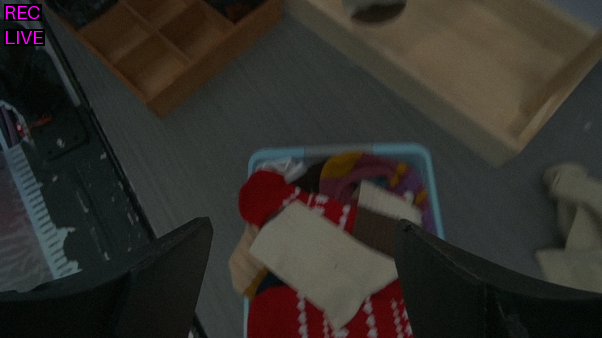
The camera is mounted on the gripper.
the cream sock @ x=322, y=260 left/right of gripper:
Right.
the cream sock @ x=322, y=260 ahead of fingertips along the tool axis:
0.070 m.
